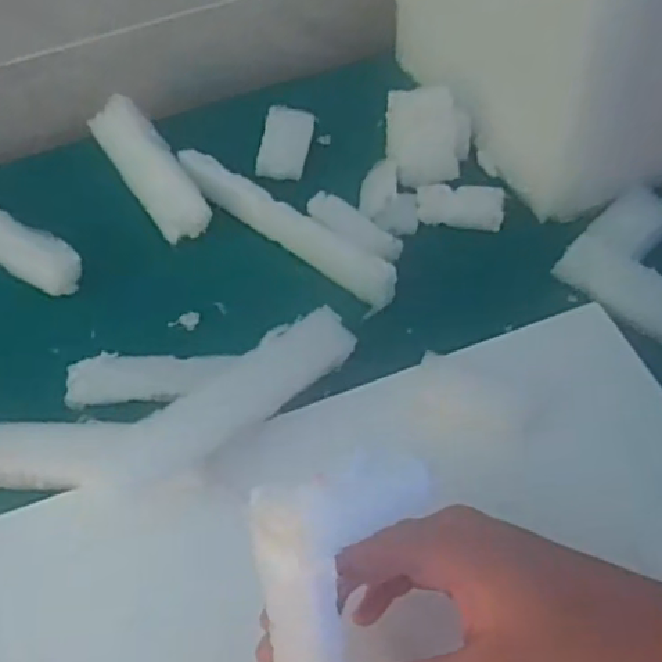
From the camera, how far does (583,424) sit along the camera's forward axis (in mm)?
420

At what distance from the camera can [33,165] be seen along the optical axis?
55.1 centimetres

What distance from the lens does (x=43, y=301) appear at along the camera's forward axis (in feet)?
1.626

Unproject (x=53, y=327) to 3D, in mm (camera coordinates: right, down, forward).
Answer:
(-169, -2, 485)

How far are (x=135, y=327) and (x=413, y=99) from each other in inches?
8.93

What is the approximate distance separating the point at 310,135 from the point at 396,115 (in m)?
0.071

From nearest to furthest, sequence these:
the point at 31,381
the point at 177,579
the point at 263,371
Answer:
the point at 177,579, the point at 263,371, the point at 31,381

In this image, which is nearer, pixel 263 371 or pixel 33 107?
pixel 263 371

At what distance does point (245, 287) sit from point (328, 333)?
0.265ft

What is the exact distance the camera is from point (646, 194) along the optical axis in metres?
0.509

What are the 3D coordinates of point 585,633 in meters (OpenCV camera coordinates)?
(0.087, 0.104, 0.277)

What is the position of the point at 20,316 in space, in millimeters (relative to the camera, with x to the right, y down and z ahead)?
(-191, -9, 490)

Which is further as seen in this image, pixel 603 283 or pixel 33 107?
pixel 33 107

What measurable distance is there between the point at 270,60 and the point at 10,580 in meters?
0.430

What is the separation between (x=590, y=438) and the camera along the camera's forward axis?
416 mm

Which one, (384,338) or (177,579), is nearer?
(177,579)

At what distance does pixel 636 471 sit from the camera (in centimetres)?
40.5

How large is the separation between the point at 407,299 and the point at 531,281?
0.246 ft

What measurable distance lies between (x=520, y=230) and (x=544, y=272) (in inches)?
1.37

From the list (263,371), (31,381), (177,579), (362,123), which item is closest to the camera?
(177,579)

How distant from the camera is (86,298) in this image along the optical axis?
1.623ft

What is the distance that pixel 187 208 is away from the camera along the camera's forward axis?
20.21 inches

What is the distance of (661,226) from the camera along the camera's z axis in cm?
50.1
